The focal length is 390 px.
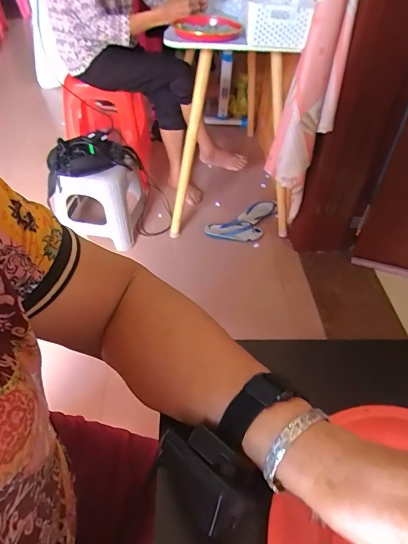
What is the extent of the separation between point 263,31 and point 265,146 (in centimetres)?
118.7

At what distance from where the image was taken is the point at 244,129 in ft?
7.38

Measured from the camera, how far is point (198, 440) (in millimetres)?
250

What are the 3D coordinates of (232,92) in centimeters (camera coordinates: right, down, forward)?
(17.6, -110.8, 234.4)

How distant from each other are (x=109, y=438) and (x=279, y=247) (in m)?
1.21

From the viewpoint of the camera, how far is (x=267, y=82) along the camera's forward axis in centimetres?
192.4

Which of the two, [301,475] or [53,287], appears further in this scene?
[53,287]

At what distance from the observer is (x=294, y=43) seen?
3.548 ft

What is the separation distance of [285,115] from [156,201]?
71.8cm

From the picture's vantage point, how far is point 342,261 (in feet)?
5.02

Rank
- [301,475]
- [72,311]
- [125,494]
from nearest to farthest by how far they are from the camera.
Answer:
1. [301,475]
2. [72,311]
3. [125,494]

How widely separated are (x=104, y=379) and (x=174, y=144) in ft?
3.28

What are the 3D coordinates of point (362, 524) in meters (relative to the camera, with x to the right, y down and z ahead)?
(0.075, 0.119, 0.185)

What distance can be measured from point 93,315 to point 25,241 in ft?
0.33

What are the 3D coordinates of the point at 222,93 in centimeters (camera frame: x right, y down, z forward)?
(10.7, -102.1, 217.0)

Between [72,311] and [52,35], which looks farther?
[52,35]

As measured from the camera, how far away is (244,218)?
1.72m

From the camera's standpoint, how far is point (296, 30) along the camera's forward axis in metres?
1.07

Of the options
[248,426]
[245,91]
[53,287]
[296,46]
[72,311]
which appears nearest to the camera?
[248,426]

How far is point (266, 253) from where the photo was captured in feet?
5.15

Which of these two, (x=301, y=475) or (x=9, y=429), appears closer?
(x=301, y=475)

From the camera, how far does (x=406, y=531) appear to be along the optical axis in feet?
0.57

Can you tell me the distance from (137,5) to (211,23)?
722mm
